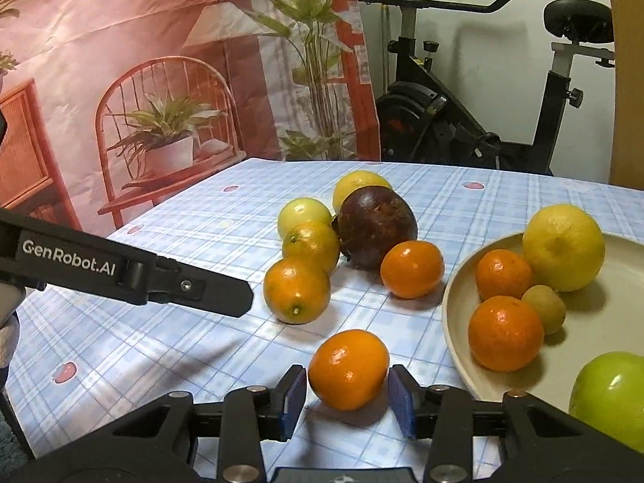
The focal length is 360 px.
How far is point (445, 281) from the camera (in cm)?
24.2
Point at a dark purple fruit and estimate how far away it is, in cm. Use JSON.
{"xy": [376, 225], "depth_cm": 23.4}
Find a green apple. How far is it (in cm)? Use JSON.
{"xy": [621, 401], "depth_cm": 9.2}
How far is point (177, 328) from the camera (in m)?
0.240
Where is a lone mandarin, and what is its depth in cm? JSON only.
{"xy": [349, 369], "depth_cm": 13.4}
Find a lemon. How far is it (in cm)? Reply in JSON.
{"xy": [563, 247], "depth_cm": 17.1}
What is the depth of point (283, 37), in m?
0.874
